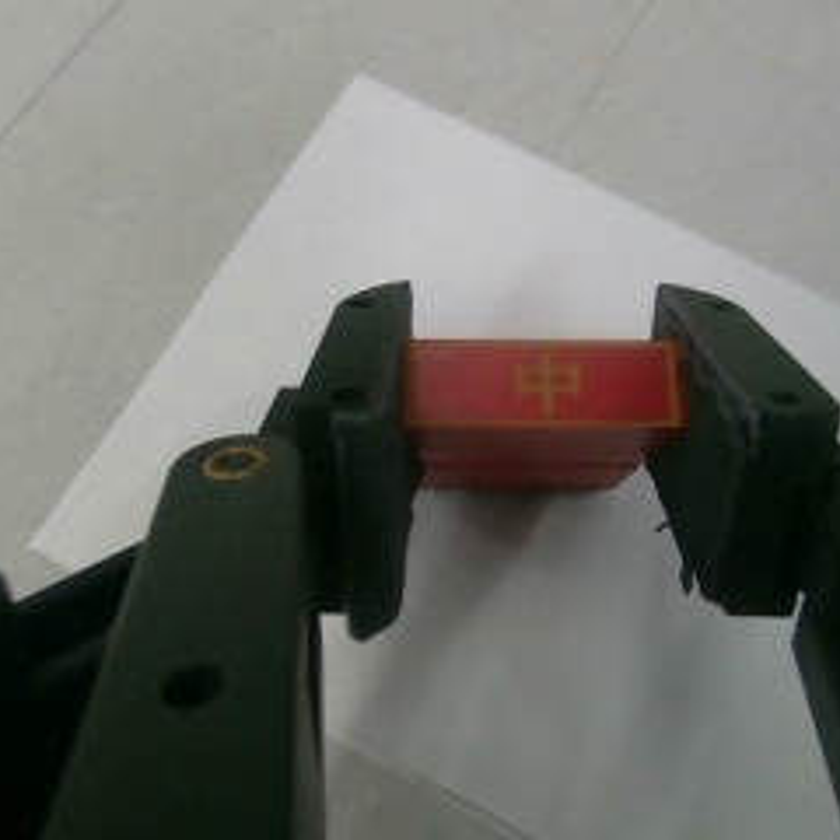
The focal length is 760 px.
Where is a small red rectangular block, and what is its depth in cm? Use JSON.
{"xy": [537, 414], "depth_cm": 8.2}
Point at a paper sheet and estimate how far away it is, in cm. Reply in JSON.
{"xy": [565, 691], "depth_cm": 12.0}
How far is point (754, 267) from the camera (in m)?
0.141
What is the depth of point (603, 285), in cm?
13.9
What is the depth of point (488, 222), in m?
0.141
